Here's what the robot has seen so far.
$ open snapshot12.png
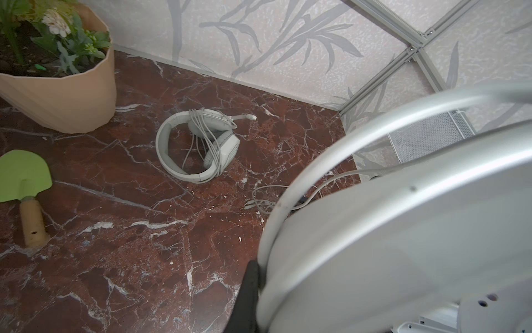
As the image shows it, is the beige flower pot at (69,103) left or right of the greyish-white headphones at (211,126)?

left

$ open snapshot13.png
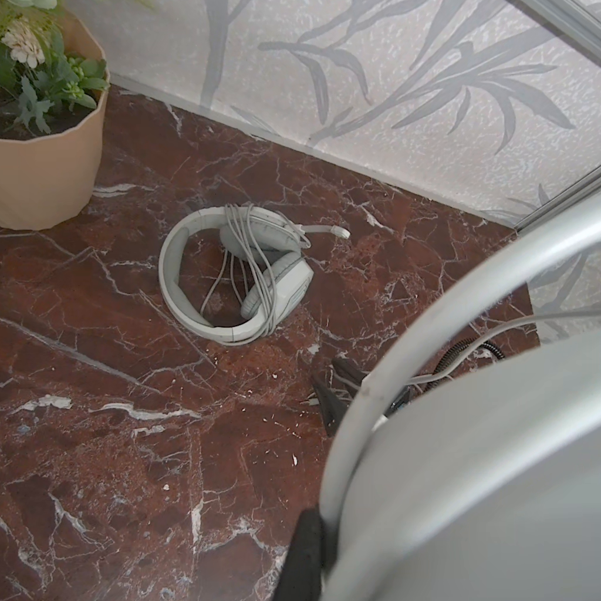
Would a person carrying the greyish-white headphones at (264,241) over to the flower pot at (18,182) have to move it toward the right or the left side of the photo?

left

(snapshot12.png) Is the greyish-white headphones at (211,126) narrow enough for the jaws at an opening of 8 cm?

No.

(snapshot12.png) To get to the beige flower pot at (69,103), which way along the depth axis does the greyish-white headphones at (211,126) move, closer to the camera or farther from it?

closer

